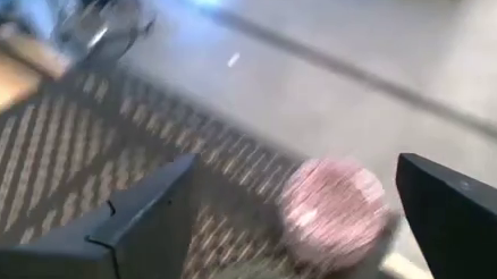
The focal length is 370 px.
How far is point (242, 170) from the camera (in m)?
0.29
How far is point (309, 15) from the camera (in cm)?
238.7
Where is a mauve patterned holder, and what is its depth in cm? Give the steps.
Pixel: (334, 209)
Edges: (334, 160), (334, 269)
Span in the image = 269 - 160 = 109 px
Real span: about 6.5 cm
Depth = focal length * real span / span in the image = 370 * 6.5 / 109 = 22.1 cm
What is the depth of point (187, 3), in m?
2.40
